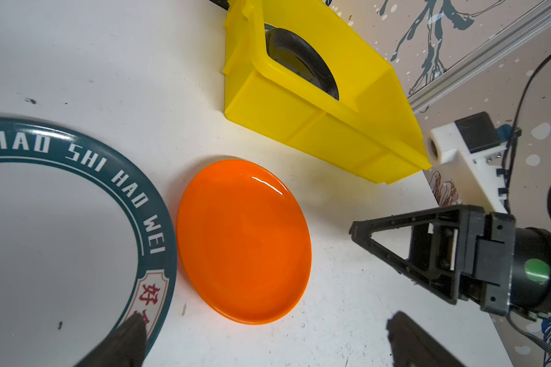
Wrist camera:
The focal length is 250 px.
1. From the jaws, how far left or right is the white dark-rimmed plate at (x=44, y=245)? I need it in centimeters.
14.3 centimeters left
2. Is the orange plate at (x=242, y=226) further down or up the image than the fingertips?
up
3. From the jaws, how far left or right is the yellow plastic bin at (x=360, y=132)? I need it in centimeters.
12.7 centimeters right
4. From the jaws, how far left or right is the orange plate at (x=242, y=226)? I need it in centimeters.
2.4 centimeters left
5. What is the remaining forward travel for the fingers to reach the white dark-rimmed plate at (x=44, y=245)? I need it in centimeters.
about 6.4 centimeters
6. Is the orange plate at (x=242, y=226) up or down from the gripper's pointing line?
down
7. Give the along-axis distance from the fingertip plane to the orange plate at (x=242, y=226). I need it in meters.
about 0.145 meters
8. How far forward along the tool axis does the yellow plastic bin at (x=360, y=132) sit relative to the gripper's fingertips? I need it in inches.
about 10.5 inches
